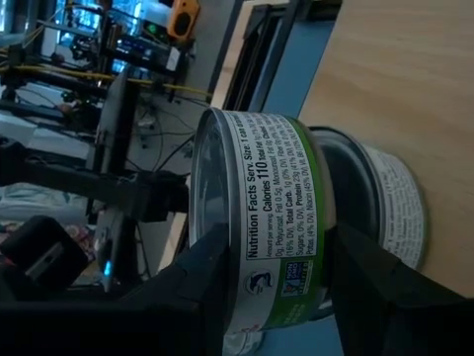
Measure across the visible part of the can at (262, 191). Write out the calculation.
Real size ≈ 7.2 cm
Opposite edges: (262, 114), (262, 329)
Size in pixels = 329 - 114 = 215 px
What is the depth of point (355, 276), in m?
0.074
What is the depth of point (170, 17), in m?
3.358
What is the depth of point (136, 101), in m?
1.137
